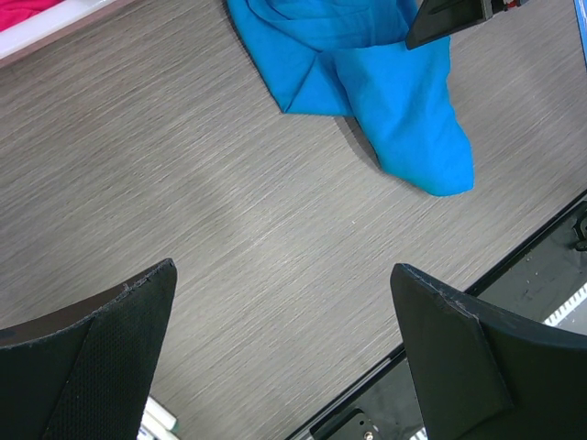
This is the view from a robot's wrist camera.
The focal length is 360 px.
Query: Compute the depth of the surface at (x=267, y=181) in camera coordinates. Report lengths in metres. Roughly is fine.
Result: Roughly 0.40 m.
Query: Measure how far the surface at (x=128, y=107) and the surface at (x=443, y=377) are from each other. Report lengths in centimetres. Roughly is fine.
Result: The distance is about 37 cm.
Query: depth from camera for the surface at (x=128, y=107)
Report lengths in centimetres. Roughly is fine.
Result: Close to 36 cm.
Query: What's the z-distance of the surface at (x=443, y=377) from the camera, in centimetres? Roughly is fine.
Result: Somewhere near 10 cm.
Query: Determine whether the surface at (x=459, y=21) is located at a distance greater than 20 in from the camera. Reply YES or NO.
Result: NO.
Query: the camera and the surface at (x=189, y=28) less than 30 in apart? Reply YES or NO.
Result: YES.
